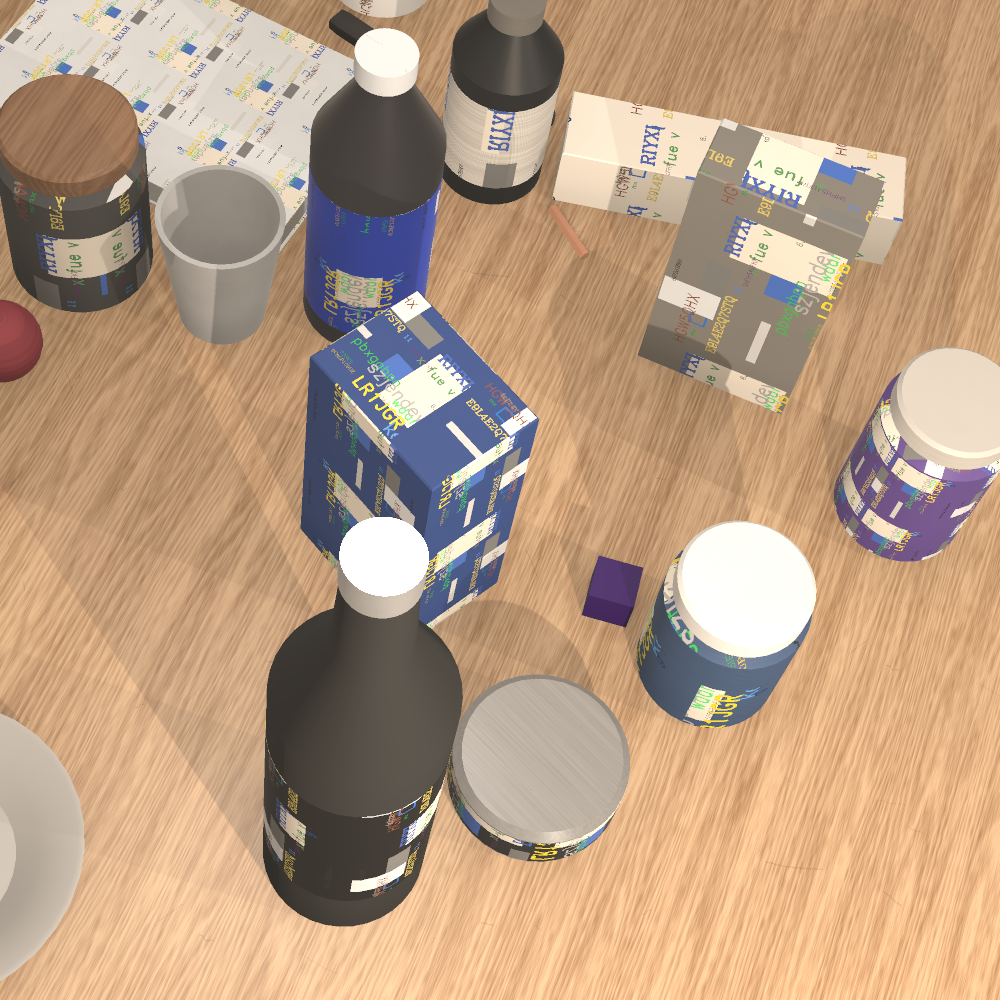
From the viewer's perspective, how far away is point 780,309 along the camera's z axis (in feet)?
3.185

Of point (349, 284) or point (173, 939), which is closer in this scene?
point (173, 939)

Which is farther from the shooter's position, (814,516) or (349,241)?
(814,516)

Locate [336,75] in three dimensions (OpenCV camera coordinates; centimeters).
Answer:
(-9.5, -24.6, 109.9)

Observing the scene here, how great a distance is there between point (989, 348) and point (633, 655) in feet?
0.968

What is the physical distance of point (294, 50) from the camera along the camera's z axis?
43.47 inches

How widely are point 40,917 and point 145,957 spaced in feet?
0.167

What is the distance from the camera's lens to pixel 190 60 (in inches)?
42.97

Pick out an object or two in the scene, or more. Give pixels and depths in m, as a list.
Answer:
- bottle (358, 736): 0.700 m

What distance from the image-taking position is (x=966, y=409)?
0.923m

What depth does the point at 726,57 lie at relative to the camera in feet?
3.831

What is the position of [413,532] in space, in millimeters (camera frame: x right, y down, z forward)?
(-29, 11, 640)

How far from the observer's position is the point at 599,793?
88.6 cm

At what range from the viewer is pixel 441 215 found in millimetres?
1083

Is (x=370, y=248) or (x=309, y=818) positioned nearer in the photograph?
(x=309, y=818)

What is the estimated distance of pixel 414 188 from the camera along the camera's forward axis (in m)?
0.918

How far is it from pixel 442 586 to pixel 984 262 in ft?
1.351

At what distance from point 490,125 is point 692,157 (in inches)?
4.76
